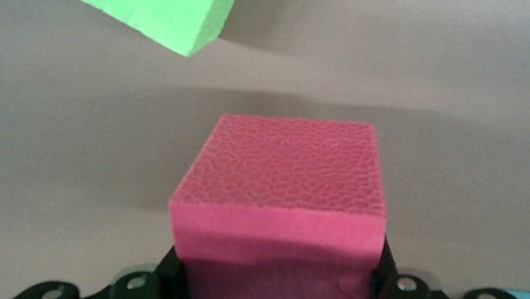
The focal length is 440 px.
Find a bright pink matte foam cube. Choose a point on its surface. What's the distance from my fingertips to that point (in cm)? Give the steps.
Where the fingertips would meet: pixel (285, 257), depth ≈ 16.4 cm
Bright pink matte foam cube: pixel (277, 208), depth ≈ 11.7 cm
Forward = object depth - fingertip depth = 11.7 - 16.4 = -4.7 cm
Right of the fingertips ≈ 0.1 cm
Down from the fingertips ≈ -3.1 cm
Straight-line distance = √(forward² + right² + down²) = √((-4.7)² + 0.1² + (-3.1)²) = 5.6 cm
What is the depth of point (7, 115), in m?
0.228
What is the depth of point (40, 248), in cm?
24.9
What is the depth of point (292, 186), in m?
0.127
